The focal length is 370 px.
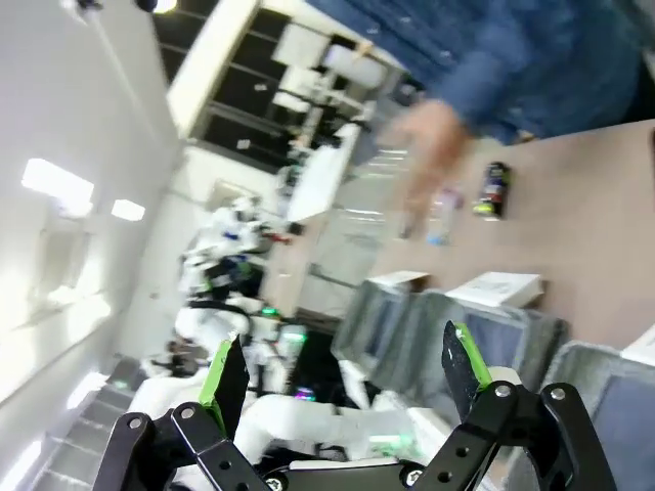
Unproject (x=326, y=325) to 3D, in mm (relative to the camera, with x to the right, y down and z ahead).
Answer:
(-4, 431, 2167)

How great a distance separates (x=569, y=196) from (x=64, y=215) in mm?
2981

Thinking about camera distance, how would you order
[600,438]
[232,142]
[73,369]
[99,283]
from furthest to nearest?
[232,142] → [99,283] → [73,369] → [600,438]

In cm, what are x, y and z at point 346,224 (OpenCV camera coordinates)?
(17.5, -25.9, 347.0)

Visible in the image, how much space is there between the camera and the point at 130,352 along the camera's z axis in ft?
17.20

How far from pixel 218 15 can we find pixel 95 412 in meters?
6.13

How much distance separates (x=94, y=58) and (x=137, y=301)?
423.5cm

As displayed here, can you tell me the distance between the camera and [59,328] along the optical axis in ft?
8.56

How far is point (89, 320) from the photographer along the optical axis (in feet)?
11.04

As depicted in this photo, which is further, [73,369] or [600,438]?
[73,369]

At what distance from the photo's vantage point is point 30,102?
1411mm

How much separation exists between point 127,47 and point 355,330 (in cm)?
273.9

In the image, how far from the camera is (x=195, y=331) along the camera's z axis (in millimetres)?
913

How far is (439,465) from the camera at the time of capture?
0.07 m

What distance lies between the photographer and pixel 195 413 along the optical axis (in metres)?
0.10

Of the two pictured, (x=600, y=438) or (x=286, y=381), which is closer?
(x=600, y=438)

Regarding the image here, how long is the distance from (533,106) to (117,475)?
70.4cm

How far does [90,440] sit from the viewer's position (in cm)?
287.2

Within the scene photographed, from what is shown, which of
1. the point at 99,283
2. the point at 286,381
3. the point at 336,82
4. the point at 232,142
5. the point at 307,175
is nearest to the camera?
the point at 286,381

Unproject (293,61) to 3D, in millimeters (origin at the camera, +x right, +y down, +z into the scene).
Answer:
(-542, -3005, 5357)

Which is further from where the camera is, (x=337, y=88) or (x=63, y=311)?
(x=337, y=88)

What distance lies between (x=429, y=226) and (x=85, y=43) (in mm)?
2259

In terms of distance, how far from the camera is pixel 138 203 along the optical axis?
429.8 centimetres
